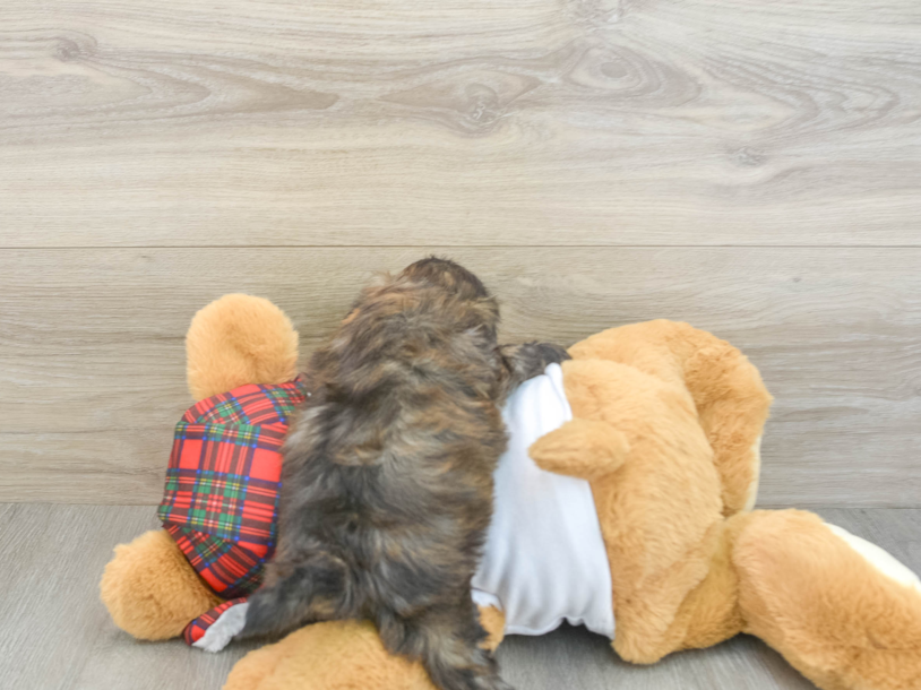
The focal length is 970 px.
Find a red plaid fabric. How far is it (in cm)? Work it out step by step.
Location: (229, 485)
Edge pixels: (197, 637), (247, 386)
Size in pixels = √((247 − 197)² + (637 − 386)²) = 256 px
Actual size ≈ 15.8 cm
Depth = focal length × actual size / size in pixels = 970 × 15.8 / 256 = 59.9 cm
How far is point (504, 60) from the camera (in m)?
0.643
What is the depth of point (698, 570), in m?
0.569
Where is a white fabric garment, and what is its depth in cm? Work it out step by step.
Location: (542, 529)
Edge pixels: (528, 380), (553, 629)
Size in pixels = √((553 − 528)² + (629 − 380)²) = 250 px
Actual size ≈ 14.6 cm
Depth = focal length × actual size / size in pixels = 970 × 14.6 / 250 = 56.6 cm
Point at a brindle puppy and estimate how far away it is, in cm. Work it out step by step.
Location: (402, 479)
Edge pixels: (388, 648), (419, 261)
Size in pixels = √((419 − 388)² + (648 − 261)²) = 388 px
Actual size ≈ 21.0 cm
Depth = focal length × actual size / size in pixels = 970 × 21.0 / 388 = 52.5 cm
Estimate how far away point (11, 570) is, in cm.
70.8
